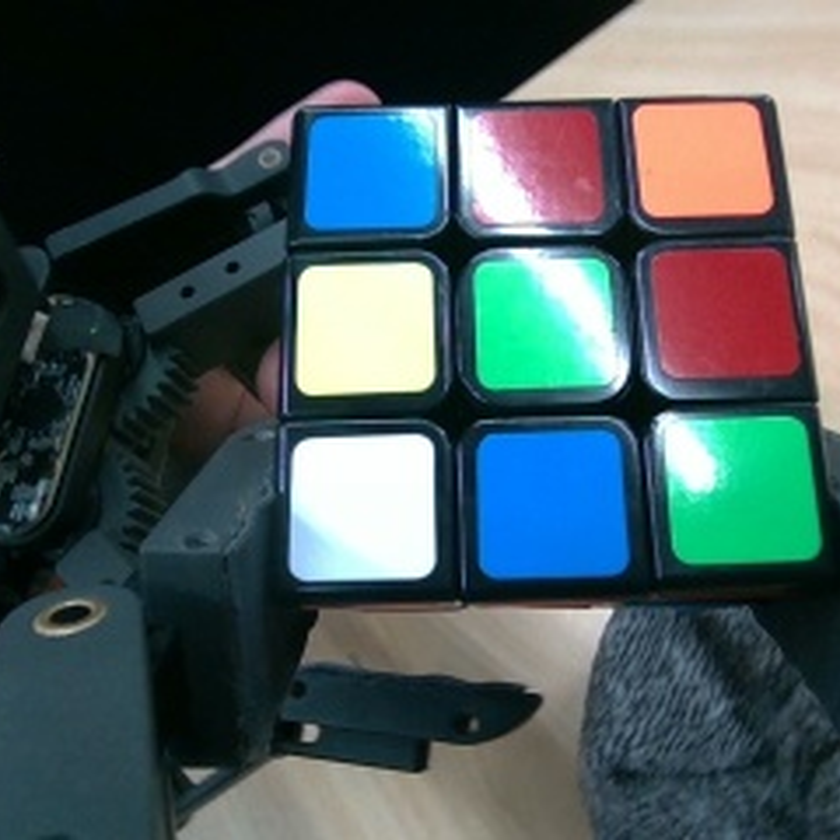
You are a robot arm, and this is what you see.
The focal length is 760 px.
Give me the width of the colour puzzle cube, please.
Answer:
2.2 inches
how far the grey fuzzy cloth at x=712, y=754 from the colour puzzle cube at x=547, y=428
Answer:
5.0 inches
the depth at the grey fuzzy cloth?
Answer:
6.7 inches
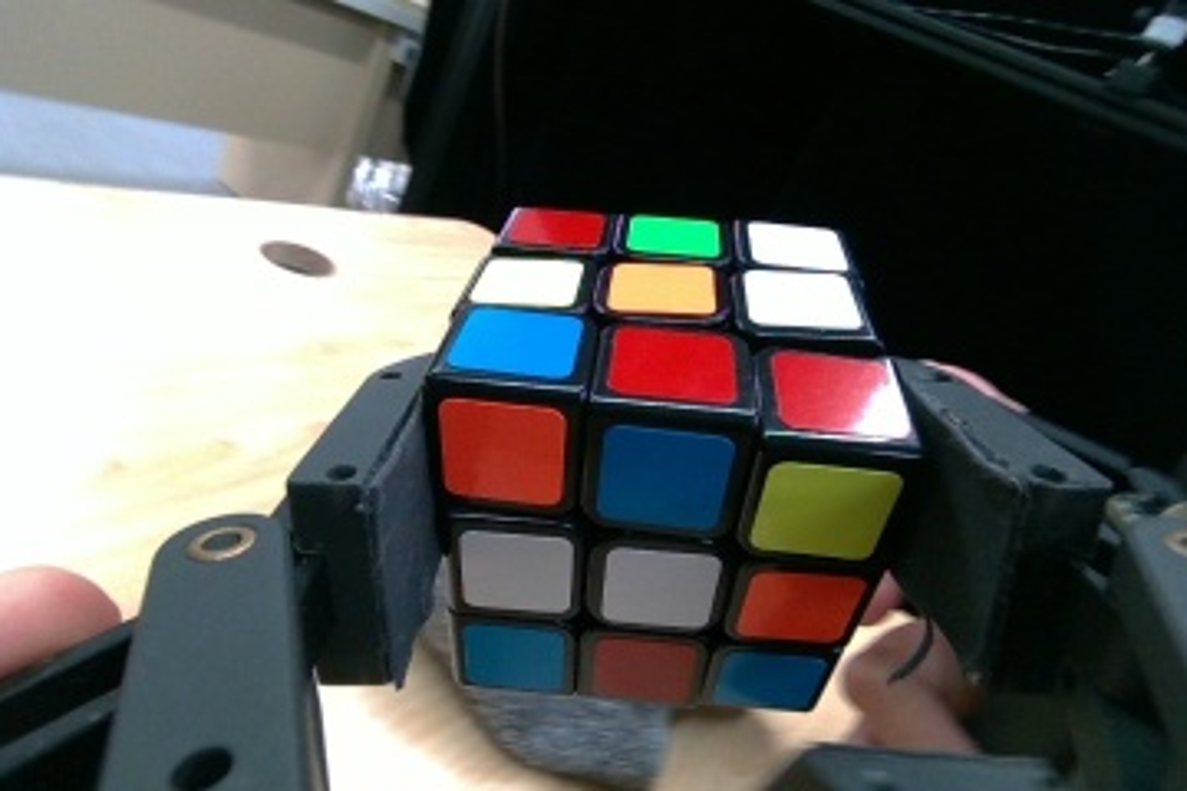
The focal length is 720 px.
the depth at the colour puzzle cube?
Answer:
3.3 inches
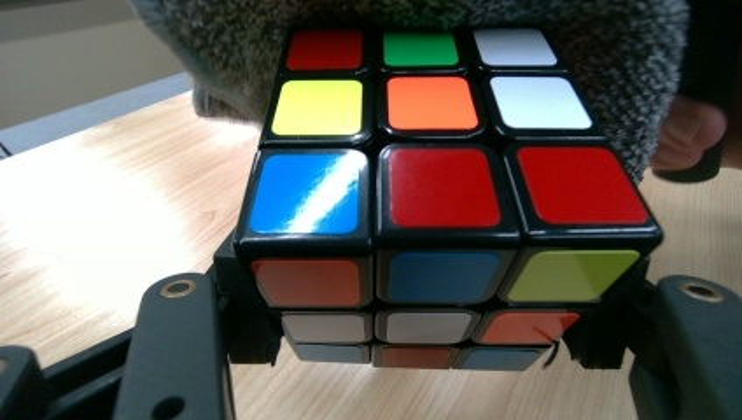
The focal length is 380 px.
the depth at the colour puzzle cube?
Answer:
2.2 inches
